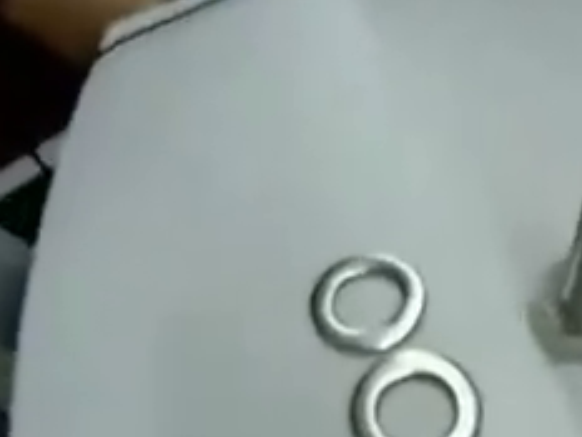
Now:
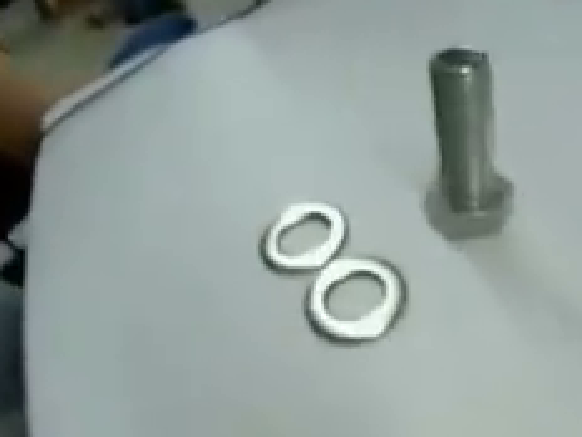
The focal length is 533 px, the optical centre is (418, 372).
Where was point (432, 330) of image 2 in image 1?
out of view
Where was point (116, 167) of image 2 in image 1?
[169, 124]
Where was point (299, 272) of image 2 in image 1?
[355, 350]
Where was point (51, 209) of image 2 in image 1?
[84, 155]
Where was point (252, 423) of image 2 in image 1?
out of view
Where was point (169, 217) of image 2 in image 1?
[213, 216]
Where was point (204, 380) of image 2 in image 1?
out of view
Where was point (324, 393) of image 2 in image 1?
out of view
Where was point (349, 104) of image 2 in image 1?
[460, 117]
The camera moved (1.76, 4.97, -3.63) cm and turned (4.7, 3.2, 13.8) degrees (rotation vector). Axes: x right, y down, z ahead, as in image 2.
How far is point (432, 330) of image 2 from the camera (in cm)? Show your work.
Same point in image 1: out of view, so can't triangulate
Depth by eye: about 17.3 cm
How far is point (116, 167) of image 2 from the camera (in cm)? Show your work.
Same point in image 1: (169, 124)
Lens distortion: too large to triangulate
Depth by eye: about 25.7 cm
